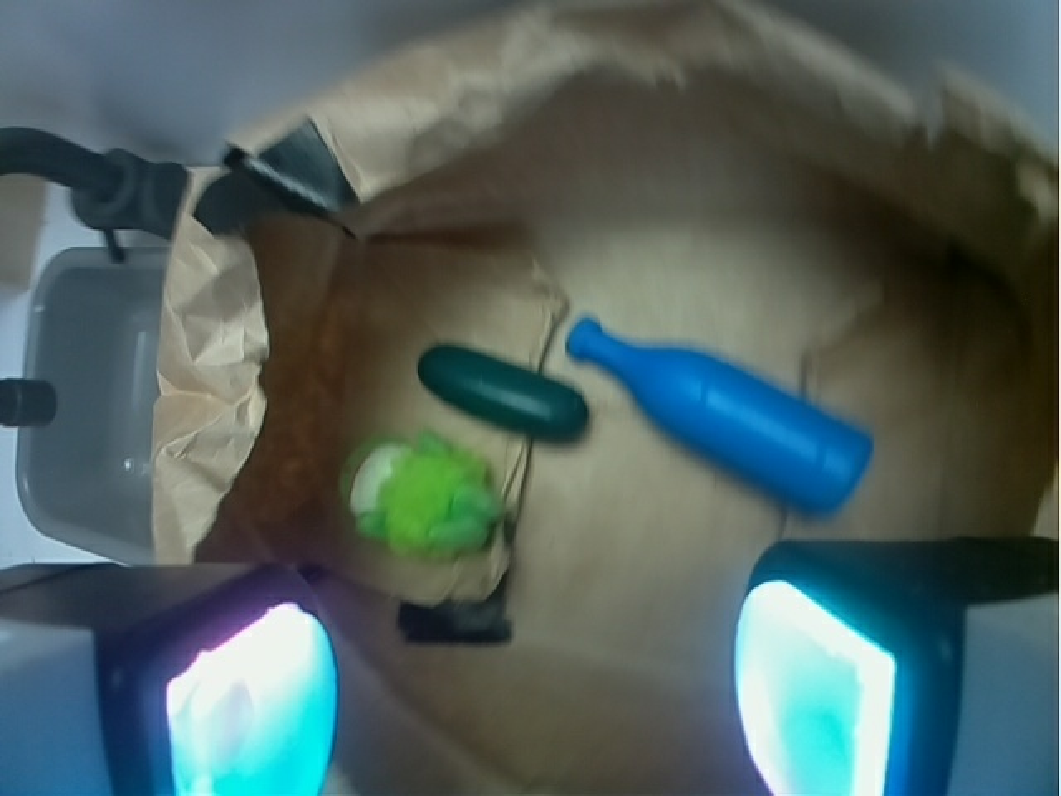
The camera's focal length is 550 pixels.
For my lab report, what is the width of the blue bottle?
Options: 6.5 cm | 3.2 cm
3.2 cm

Length of the blue bottle (longest side)?
Options: 21.2 cm | 41.0 cm | 79.2 cm | 11.0 cm
11.0 cm

what depth is the blue bottle at
Options: 34.9 cm | 17.7 cm | 4.6 cm | 9.0 cm
17.7 cm

